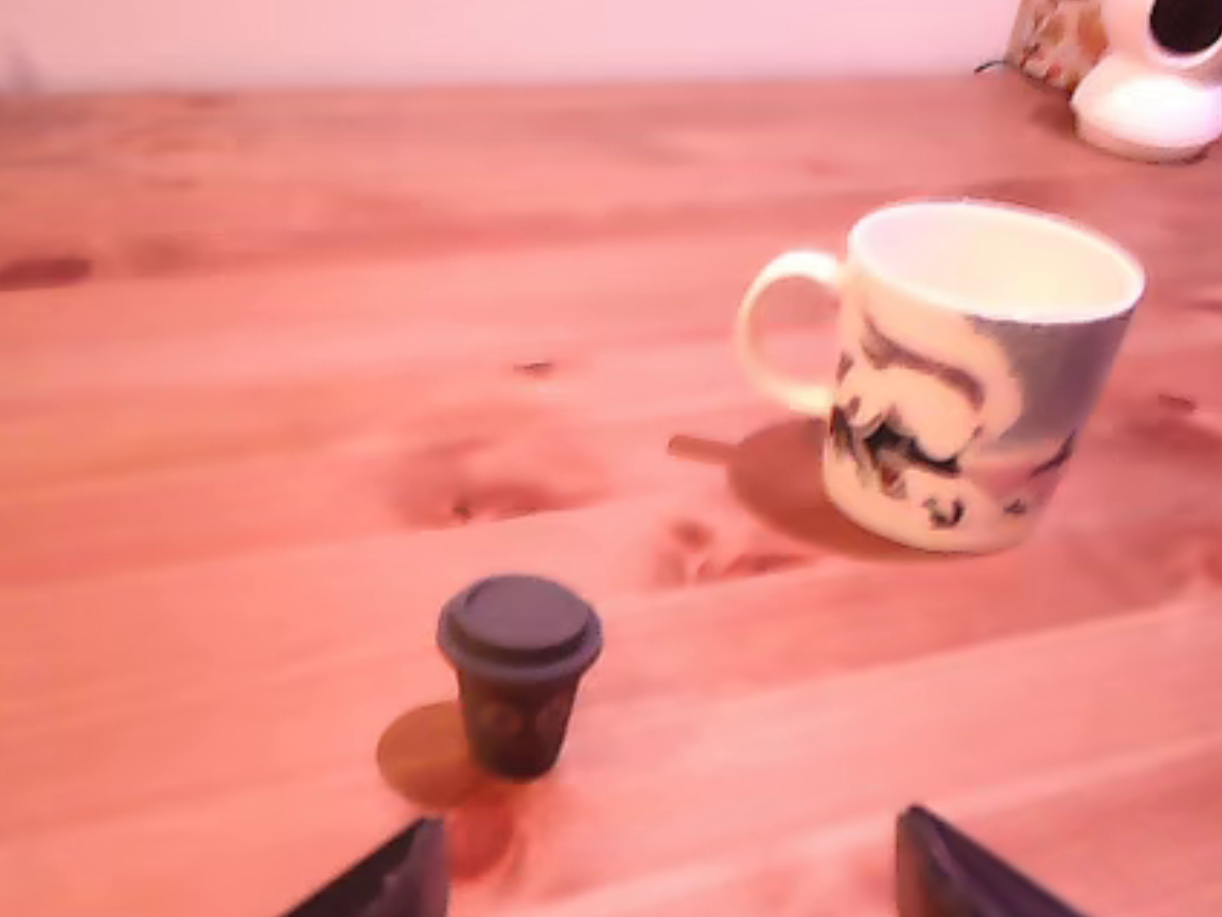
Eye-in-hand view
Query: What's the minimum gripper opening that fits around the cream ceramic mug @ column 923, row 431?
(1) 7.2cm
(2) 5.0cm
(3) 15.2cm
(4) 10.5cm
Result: (4)
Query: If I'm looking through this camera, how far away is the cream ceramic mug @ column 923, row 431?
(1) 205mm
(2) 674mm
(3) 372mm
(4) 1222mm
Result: (3)
